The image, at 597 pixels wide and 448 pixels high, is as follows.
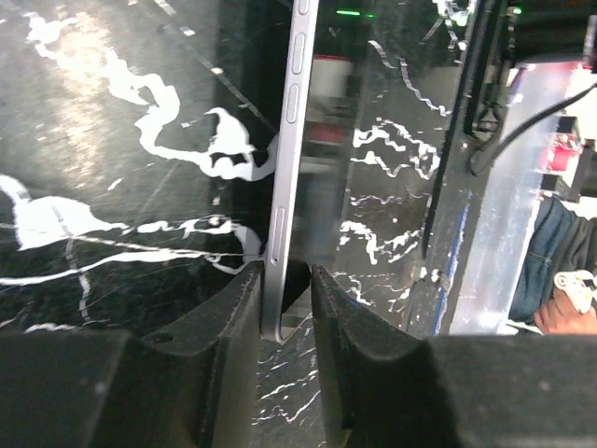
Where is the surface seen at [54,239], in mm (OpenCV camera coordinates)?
(-63, 3, 96)

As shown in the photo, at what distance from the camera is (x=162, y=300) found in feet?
0.41

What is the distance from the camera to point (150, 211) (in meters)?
0.11

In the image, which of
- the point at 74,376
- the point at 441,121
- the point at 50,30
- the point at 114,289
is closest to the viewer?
the point at 74,376

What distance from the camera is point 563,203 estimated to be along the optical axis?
3.344 ft

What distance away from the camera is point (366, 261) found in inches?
9.02

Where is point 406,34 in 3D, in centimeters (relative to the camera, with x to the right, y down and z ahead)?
(6.3, -10.7, 20.1)

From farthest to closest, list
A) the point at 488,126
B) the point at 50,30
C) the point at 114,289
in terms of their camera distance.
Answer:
the point at 488,126 > the point at 114,289 > the point at 50,30

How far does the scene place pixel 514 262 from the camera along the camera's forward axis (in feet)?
2.17

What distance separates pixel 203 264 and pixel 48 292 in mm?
50

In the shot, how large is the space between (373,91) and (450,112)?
0.377 feet

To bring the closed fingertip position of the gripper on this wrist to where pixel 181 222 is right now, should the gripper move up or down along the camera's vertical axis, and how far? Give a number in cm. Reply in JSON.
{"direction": "up", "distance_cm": 2.0}

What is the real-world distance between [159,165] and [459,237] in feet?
1.08

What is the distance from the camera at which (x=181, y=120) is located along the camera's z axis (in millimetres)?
115

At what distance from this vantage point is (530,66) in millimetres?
410

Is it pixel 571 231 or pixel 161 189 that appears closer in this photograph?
pixel 161 189

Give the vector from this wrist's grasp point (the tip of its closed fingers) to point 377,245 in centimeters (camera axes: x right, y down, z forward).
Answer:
(5.7, -0.6, 8.6)

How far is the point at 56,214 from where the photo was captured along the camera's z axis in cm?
9.5

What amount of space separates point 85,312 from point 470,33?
0.30 metres

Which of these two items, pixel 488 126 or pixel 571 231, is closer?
pixel 488 126

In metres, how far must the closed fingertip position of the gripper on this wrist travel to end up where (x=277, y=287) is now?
0.03

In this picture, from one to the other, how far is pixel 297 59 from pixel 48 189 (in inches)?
3.12

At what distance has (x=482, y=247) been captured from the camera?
0.45 metres

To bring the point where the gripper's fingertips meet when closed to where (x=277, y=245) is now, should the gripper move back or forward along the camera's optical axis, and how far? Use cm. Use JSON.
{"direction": "back", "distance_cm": 2.8}

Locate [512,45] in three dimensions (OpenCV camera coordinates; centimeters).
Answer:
(18.4, -15.1, 30.1)

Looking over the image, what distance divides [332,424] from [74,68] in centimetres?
10.7

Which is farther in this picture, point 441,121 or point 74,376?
point 441,121
